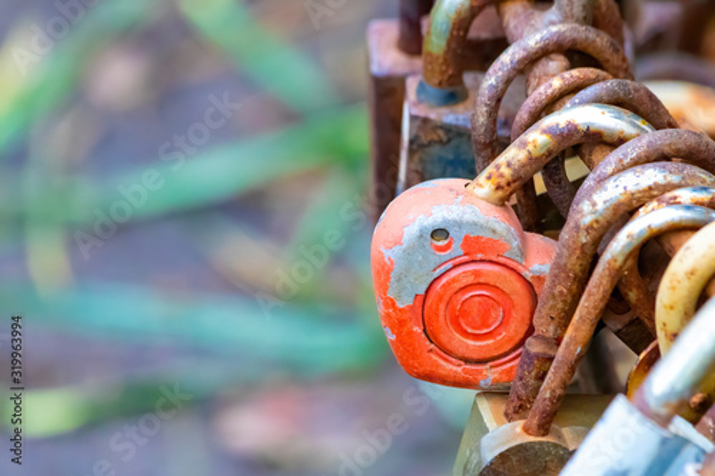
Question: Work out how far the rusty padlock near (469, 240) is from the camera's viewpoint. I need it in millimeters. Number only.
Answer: 304

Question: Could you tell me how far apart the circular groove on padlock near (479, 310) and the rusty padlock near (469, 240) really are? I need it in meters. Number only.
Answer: 0.017

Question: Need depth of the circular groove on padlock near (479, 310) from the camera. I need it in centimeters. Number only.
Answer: 31.1

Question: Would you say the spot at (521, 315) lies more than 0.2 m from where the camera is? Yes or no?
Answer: yes

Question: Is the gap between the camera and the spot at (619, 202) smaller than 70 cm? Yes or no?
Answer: yes

